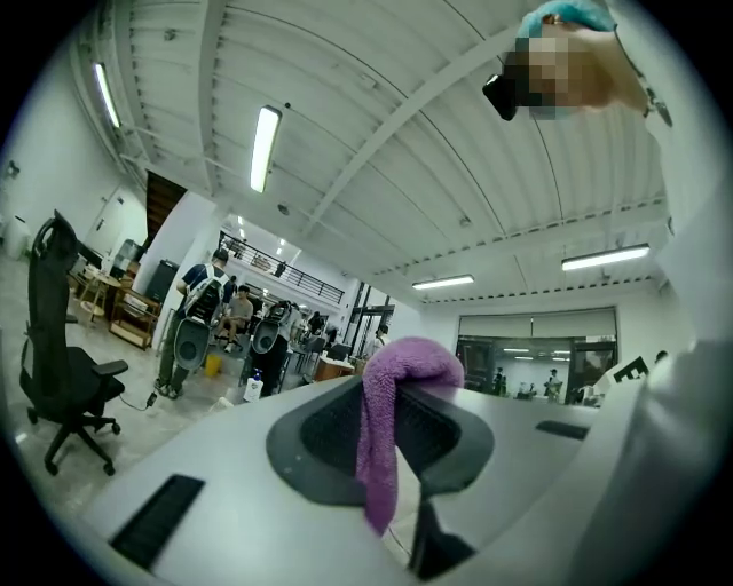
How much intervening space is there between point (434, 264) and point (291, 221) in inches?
104.15

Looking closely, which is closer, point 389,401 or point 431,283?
point 389,401

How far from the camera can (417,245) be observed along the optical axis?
2637 millimetres

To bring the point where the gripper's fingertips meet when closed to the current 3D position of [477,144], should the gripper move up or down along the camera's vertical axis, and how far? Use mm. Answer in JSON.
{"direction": "up", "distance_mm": 1276}

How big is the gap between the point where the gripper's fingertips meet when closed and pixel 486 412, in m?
0.069

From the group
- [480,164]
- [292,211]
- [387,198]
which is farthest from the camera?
[292,211]

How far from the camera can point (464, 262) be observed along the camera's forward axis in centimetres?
248.7

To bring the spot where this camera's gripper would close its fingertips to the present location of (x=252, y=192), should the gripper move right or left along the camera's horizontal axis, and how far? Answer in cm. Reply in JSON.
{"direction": "left", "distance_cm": 191.0}

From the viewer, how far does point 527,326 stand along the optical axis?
9.469 ft

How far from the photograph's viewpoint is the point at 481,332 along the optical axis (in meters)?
3.633

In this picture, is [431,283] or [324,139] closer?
[324,139]

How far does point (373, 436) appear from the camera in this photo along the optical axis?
8.8 cm

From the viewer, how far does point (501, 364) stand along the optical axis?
3077mm

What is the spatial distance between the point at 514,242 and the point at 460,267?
106.3 centimetres

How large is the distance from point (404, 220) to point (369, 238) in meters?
0.782

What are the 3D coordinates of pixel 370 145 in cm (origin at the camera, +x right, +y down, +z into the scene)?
(0.9, -123.3, 120.5)

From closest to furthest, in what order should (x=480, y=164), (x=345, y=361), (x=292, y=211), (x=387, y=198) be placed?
(x=480, y=164) → (x=387, y=198) → (x=292, y=211) → (x=345, y=361)

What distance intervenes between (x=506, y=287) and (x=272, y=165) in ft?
14.403

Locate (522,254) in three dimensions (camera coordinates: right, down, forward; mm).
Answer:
(2198, -534, 1977)

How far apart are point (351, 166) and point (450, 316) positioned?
13.279ft

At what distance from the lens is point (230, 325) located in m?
2.677

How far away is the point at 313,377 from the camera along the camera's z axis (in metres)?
3.052

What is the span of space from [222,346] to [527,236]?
503.6cm

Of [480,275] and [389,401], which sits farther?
[480,275]

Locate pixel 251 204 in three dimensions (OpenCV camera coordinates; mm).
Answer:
(-2140, -1592, 2591)

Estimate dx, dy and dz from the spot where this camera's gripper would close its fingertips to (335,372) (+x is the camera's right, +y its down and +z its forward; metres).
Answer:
(-0.645, 1.446, 2.892)

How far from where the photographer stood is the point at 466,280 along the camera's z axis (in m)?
2.473
